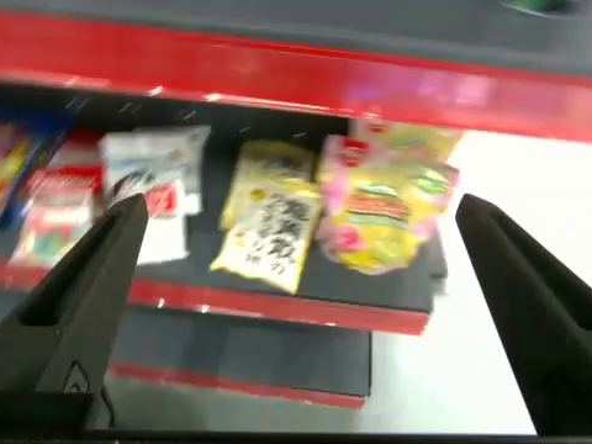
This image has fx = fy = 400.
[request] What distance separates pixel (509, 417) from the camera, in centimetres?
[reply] 104.8 cm
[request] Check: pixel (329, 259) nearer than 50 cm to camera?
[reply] nope
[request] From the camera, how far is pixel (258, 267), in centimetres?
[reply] 59.9 cm
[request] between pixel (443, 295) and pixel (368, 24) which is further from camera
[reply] pixel (443, 295)
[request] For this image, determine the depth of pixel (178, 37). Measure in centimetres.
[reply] 24.3 cm
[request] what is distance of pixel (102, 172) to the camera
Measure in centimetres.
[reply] 63.5 cm
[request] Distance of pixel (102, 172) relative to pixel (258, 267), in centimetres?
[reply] 29.8 cm
